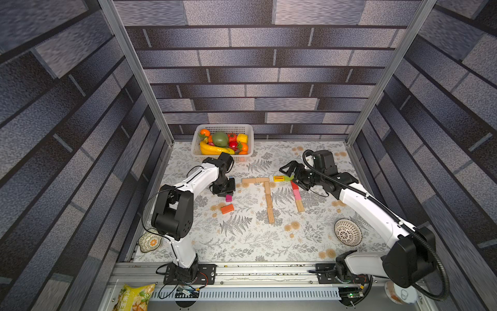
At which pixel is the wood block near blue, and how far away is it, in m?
(267, 184), 1.017 m
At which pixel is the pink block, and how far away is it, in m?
(297, 196), 0.974 m
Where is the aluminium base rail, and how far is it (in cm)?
(292, 286), 73.4 cm
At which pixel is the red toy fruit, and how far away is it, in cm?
(233, 138), 116.5 cm
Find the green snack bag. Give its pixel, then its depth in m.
(130, 298), 0.673 m
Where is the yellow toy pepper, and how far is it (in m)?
(243, 138), 1.160 m
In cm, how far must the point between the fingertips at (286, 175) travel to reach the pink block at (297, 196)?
21.7
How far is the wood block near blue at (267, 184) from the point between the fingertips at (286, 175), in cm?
22.2
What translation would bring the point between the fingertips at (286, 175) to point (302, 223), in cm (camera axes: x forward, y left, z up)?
7.6, -9.2, -23.8
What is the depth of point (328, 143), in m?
1.230
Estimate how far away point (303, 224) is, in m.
0.889
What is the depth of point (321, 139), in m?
1.284
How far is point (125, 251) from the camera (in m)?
0.839
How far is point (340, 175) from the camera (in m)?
0.597
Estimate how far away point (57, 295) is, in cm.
54.0
